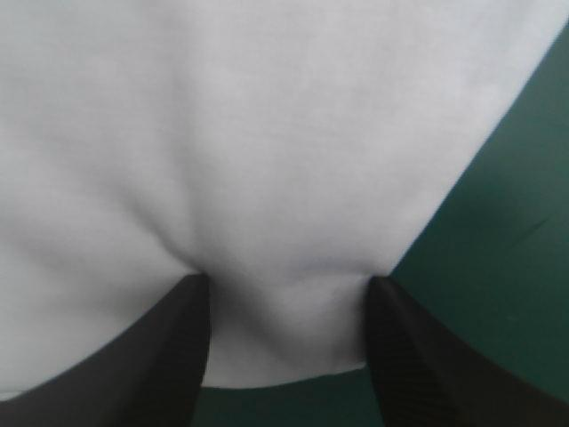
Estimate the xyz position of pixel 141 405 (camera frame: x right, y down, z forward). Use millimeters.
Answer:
(-22, 34, 70)

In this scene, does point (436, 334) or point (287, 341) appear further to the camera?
point (287, 341)

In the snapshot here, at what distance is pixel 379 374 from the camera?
0.357 feet

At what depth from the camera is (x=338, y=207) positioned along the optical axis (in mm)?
104

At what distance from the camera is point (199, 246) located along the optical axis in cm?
11.1

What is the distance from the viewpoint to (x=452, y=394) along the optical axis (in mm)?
68

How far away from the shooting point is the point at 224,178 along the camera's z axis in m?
0.102

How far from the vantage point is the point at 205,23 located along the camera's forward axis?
0.296 ft

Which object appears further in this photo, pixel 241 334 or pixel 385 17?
pixel 241 334

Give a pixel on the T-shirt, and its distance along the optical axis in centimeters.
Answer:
(268, 133), 9.8 centimeters

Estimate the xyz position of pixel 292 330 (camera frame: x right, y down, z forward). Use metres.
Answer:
(0.002, 0.038, 0.120)

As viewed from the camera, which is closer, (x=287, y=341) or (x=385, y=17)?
(x=385, y=17)

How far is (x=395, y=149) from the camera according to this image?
0.320 ft

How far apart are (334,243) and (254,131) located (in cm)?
3.4

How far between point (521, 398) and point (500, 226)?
0.155ft

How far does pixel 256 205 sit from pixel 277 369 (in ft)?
0.179

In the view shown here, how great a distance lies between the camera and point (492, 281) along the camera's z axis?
11.1cm

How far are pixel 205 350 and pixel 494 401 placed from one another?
0.235ft
